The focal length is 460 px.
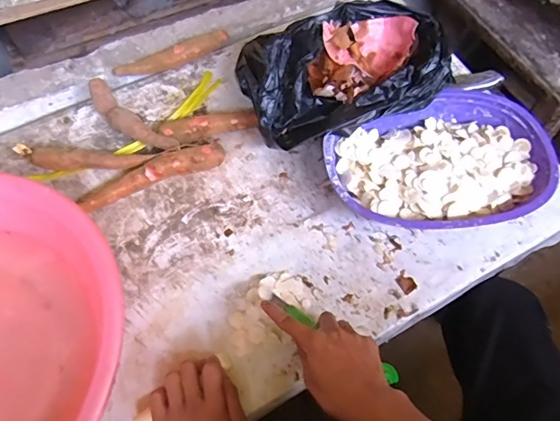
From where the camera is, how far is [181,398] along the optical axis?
491mm

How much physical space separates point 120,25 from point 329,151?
127.4 cm

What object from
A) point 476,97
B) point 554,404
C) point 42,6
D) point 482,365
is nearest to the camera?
point 554,404

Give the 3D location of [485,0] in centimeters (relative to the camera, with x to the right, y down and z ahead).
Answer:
(37.5, -38.2, 83.4)

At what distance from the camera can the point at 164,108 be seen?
745 mm

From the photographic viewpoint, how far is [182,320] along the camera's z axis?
1.893 ft

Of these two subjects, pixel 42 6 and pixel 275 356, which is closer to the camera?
pixel 275 356

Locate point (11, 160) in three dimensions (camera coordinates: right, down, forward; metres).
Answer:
(-0.408, -0.076, 0.689)

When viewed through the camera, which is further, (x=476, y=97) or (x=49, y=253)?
(x=476, y=97)

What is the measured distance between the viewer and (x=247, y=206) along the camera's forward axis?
26.00 inches

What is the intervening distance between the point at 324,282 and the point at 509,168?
29.8 centimetres

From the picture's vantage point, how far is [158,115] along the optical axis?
74.0 centimetres

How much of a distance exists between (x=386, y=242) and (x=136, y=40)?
0.555 m

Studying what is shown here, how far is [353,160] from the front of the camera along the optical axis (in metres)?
0.641

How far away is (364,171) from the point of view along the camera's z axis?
2.072ft

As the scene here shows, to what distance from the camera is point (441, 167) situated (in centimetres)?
62.4

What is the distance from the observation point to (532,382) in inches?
21.66

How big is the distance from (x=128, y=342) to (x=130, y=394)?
0.202 feet

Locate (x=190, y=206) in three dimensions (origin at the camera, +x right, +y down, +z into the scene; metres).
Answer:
(-0.130, -0.005, 0.660)

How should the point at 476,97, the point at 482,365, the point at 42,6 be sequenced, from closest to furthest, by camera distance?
the point at 482,365 → the point at 476,97 → the point at 42,6

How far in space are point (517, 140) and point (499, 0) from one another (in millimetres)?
350

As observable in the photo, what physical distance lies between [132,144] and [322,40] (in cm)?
32.8

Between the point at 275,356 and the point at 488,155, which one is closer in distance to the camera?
the point at 275,356
